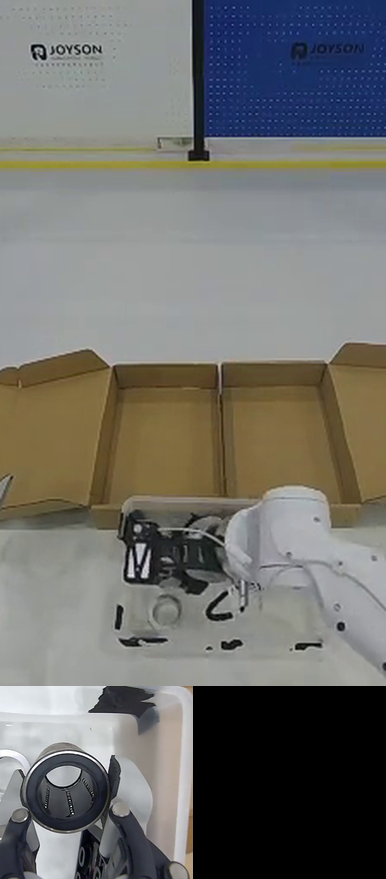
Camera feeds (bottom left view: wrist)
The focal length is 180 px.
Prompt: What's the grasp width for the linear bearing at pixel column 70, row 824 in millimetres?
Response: 52 mm

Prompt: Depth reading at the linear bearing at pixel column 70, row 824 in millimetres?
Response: 108 mm

